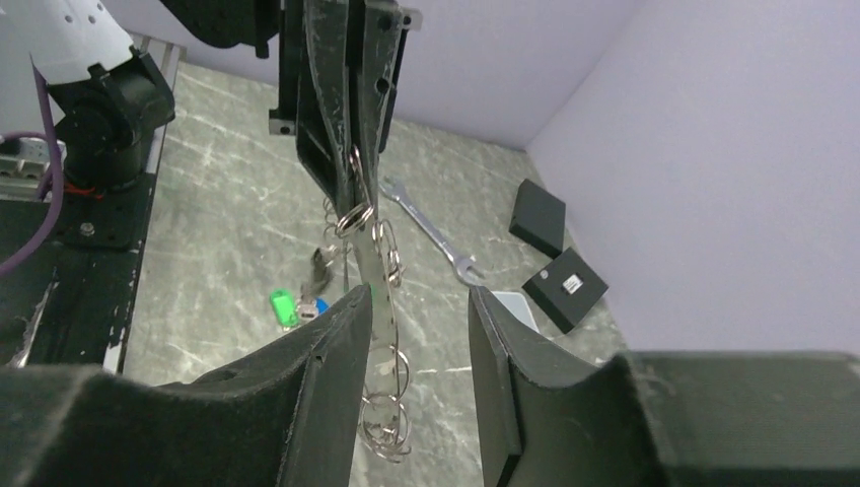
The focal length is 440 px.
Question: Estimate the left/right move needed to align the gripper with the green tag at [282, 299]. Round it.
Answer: Left 17 cm

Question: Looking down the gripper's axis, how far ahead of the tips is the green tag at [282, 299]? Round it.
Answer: 18 cm

